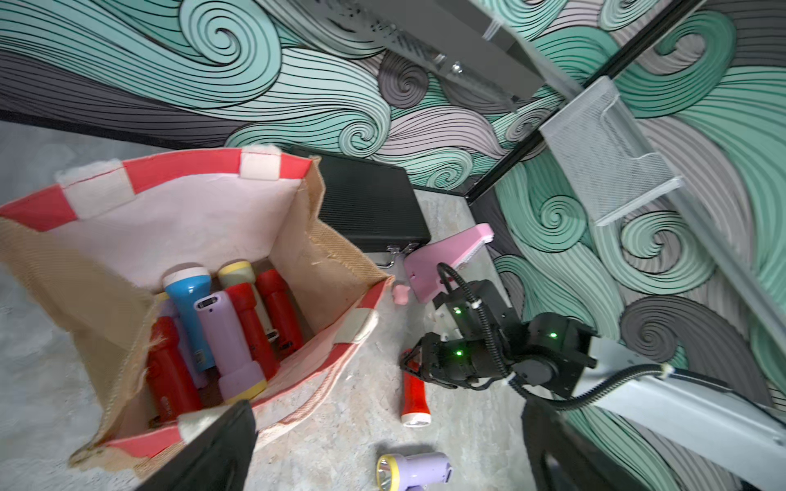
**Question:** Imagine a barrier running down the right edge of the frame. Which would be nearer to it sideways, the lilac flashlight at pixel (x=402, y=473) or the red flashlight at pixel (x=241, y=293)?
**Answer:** The lilac flashlight.

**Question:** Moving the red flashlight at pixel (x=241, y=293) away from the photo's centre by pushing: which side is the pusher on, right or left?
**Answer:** Right.

